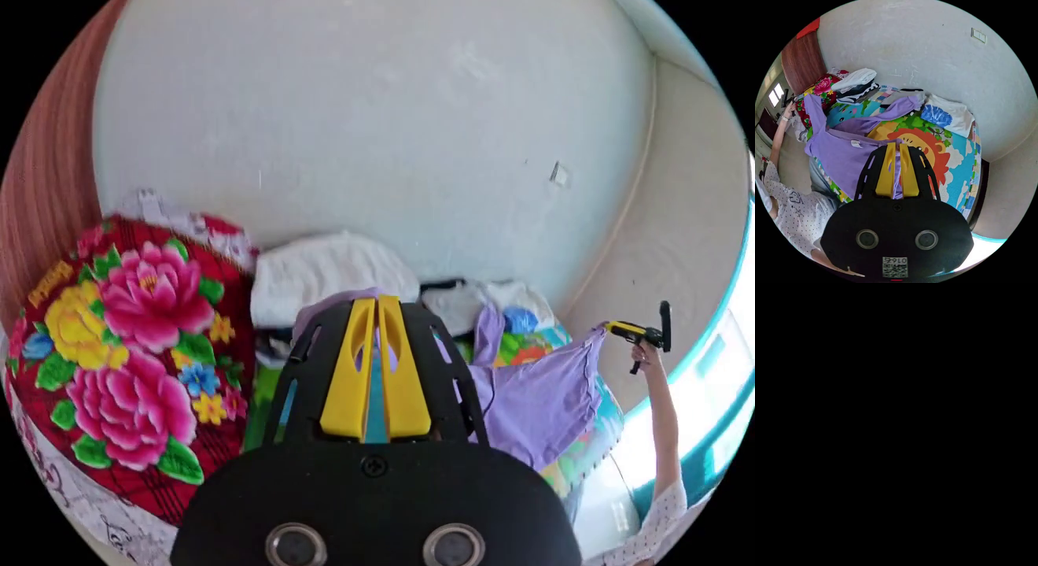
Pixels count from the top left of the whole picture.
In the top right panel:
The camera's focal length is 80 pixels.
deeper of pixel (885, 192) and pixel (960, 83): pixel (960, 83)
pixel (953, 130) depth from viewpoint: 0.507 m
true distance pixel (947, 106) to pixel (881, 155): 0.767 m
